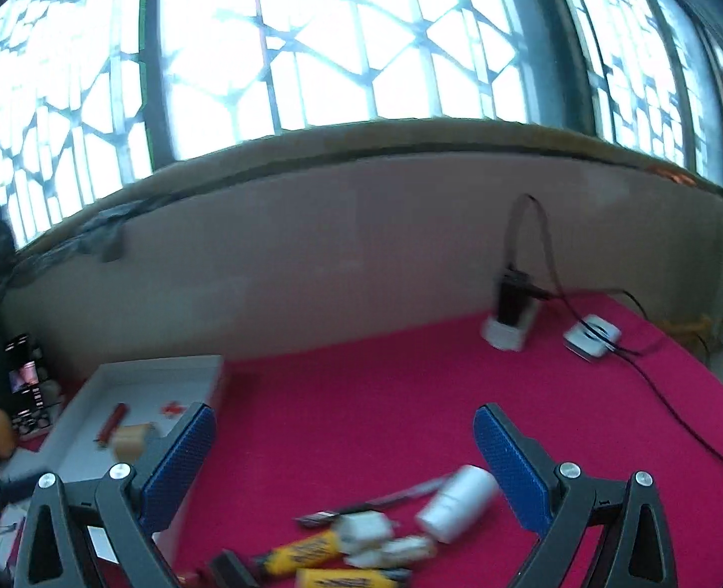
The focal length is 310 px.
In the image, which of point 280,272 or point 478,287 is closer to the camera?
point 280,272

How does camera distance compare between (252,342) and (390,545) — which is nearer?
(390,545)

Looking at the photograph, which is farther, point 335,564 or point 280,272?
point 280,272

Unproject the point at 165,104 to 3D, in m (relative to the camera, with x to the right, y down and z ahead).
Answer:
(-0.316, -0.324, 0.363)

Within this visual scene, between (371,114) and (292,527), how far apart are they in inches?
25.47

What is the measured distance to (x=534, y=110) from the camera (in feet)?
1.873

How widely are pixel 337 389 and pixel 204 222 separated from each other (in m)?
0.271

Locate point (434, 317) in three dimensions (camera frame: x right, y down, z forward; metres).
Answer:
(0.113, 0.035, 0.464)

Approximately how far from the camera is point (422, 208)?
39.7cm

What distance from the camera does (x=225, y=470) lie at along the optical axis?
25.8cm

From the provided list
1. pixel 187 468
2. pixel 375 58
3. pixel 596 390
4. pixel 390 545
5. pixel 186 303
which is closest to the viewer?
pixel 187 468

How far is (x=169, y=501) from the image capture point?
5.9cm

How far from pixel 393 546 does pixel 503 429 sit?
0.162 m

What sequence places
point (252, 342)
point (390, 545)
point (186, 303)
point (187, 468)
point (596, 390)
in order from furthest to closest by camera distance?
point (252, 342)
point (186, 303)
point (596, 390)
point (390, 545)
point (187, 468)

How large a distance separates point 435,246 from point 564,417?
0.278 m

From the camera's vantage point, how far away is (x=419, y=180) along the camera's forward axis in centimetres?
38.1

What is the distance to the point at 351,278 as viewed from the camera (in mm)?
419

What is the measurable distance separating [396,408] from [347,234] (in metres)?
0.222

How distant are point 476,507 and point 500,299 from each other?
0.848ft

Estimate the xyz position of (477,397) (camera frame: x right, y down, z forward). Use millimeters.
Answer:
(132, 113, 315)

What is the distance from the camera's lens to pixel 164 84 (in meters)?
0.349

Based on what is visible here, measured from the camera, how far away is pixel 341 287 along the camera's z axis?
0.421 meters

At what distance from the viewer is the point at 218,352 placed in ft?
1.400
